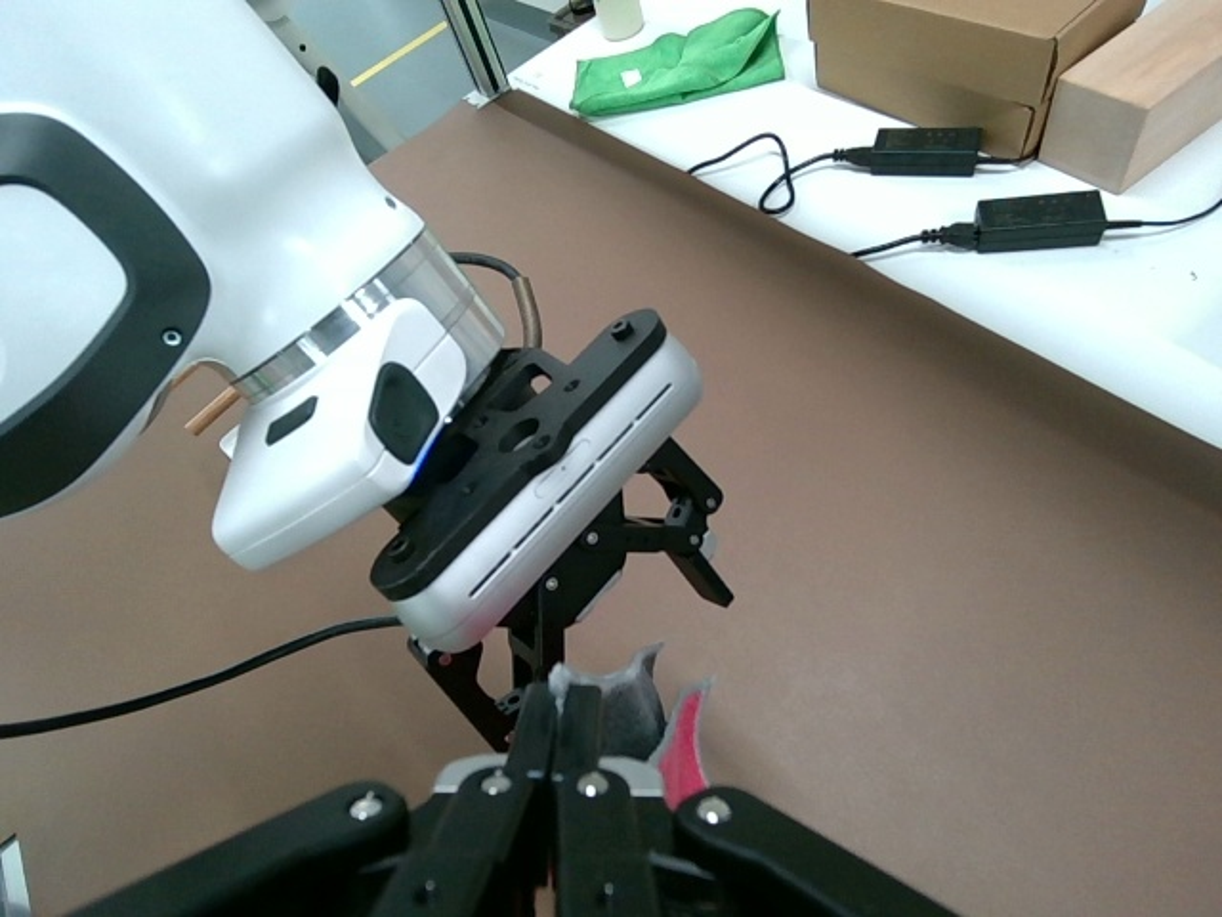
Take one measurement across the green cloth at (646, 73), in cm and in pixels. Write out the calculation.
Actual size ≈ 28.4 cm
Endpoints: (575, 91), (777, 40)
Size in the image = √((777 − 575)² + (91 − 40)²) = 208 px
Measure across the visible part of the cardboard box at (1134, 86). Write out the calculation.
Actual size ≈ 12.6 cm
Endpoints: (1106, 47), (1180, 148)
Size in the image = √((1180 − 1106)² + (148 − 47)²) = 125 px
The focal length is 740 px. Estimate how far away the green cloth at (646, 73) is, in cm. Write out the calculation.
Depth = focal length × actual size ÷ size in the image = 740 × 28.4 ÷ 208 = 101.0 cm
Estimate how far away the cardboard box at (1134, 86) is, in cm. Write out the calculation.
Depth = focal length × actual size ÷ size in the image = 740 × 12.6 ÷ 125 = 74.6 cm
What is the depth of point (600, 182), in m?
0.945
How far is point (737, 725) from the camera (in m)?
0.538
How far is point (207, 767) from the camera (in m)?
0.624
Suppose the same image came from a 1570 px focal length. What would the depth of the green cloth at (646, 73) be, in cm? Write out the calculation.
Depth = focal length × actual size ÷ size in the image = 1570 × 28.4 ÷ 208 = 214.4 cm
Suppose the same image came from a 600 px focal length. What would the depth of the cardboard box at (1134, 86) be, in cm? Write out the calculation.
Depth = focal length × actual size ÷ size in the image = 600 × 12.6 ÷ 125 = 60.5 cm
